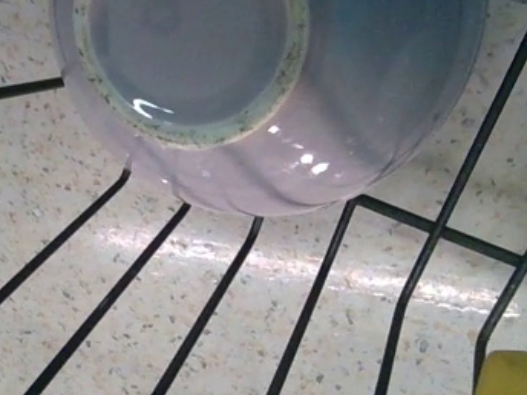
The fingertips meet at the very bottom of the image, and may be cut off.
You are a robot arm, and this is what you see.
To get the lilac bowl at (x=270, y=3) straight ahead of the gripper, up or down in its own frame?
Up.

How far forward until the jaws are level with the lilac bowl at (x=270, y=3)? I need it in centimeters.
4.1 cm.

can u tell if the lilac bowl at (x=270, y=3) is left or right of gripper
Right.

